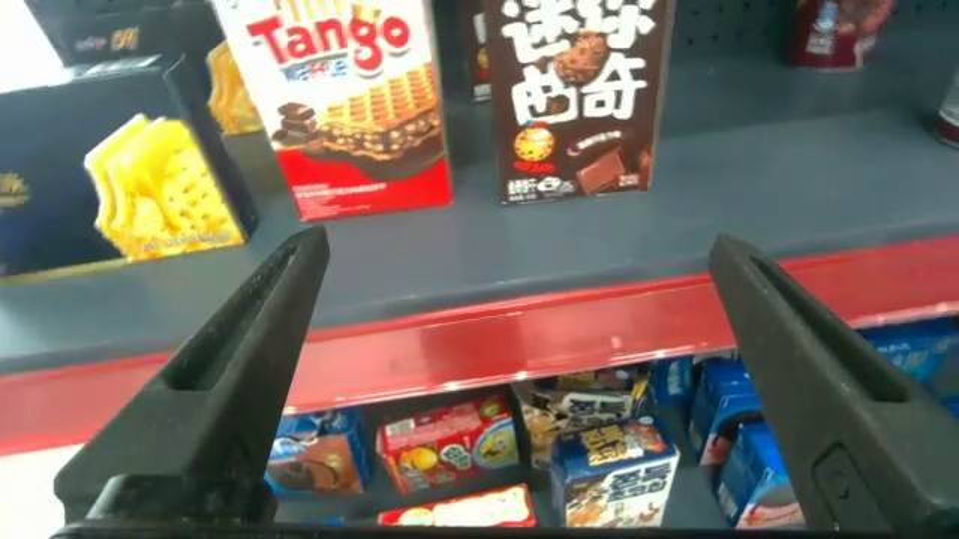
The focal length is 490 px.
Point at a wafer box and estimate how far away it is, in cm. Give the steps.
Location: (352, 98)
Opposite edges: (259, 111), (440, 92)
Apparent span = sqrt((440 - 259)^2 + (111 - 92)^2) = 182 px
Actual span: about 9.8 cm
Depth = focal length * actual span / apparent span = 490 * 9.8 / 182 = 26.4 cm
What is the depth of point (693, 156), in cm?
33.0
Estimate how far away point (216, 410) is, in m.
0.074
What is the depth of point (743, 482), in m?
0.505
